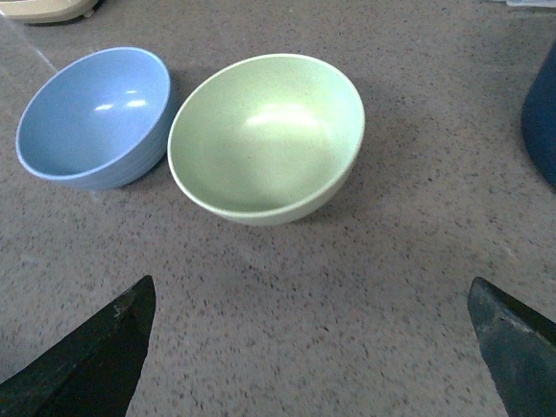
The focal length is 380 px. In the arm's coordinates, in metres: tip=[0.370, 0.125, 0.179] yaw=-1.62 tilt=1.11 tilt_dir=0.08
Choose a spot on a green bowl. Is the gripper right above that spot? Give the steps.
Green bowl: at (268, 138)
Where the gripper would land: (345, 374)
Gap right in the image ~ -0.043 m
Gap up in the image ~ 0.171 m
Image right, in the arm's axes = (cos(yaw), sin(yaw)) = (cos(-1.62), sin(-1.62)) = (-0.049, -0.999)
Image up, in the arm's axes = (-sin(yaw), cos(yaw)) = (0.999, -0.049)
Move = gap right * image right + gap up * image up = -0.043 * (-0.049, -0.999) + 0.171 * (0.999, -0.049) = (0.173, 0.035) m
Target = tip + move = (0.370, 0.125) + (0.173, 0.035) = (0.543, 0.160) m
Distance to move = sqrt(0.173**2 + 0.035**2) = 0.177 m
Lined up (within 0.02 m)? 0.177 >= 0.02, so no
